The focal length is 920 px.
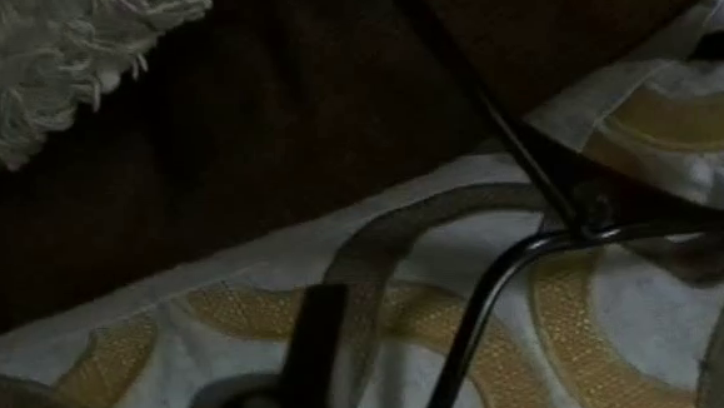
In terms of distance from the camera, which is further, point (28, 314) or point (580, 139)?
point (28, 314)

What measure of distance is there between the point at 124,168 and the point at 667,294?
0.875ft

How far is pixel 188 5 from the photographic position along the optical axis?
30.3 cm

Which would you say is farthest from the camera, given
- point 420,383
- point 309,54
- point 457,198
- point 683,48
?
point 309,54

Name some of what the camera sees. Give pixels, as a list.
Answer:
- black hanger (708, 224)

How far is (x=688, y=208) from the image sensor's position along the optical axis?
30.2 cm

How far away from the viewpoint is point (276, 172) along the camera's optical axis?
0.424 m

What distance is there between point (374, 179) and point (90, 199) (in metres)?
0.147

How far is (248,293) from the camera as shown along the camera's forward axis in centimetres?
28.3

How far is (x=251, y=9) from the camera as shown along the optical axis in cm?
40.5

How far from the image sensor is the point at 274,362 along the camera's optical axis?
26.3 centimetres

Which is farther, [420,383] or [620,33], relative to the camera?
[620,33]

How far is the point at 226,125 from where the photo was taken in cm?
42.4

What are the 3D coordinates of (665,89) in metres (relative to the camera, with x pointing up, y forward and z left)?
(0.042, 0.332, -0.112)

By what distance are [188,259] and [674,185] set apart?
237mm

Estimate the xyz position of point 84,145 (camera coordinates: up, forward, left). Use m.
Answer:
(0.028, 0.453, 0.133)

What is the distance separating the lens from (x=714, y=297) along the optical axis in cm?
30.1

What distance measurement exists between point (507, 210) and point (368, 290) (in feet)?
0.181
